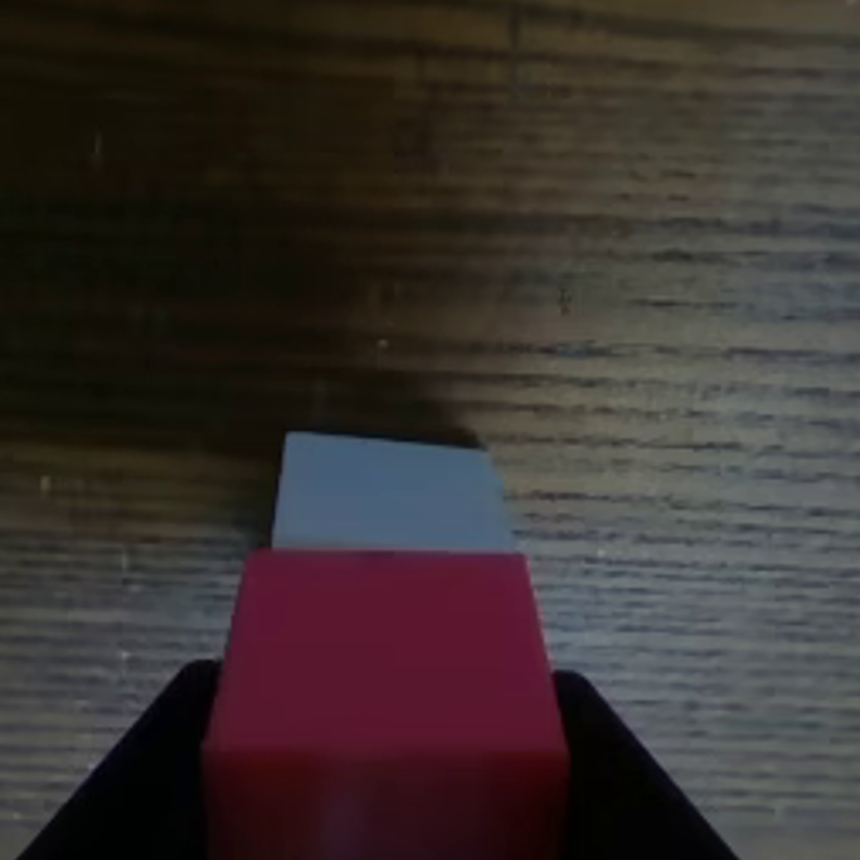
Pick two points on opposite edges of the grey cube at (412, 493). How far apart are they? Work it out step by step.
Actual size ~ 2.6 cm
Opposite edges: (277, 490), (501, 495)
Size in the image = sqrt((501 - 277)**2 + (495 - 490)**2) = 224 px
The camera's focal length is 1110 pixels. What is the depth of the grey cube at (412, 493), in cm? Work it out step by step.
Depth = focal length * actual size / size in the image = 1110 * 2.6 / 224 = 12.9 cm
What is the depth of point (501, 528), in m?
0.119
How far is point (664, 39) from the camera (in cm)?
12.4
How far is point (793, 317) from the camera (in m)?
0.135
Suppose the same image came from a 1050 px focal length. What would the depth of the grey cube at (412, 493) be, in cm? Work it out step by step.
Depth = focal length * actual size / size in the image = 1050 * 2.6 / 224 = 12.2 cm
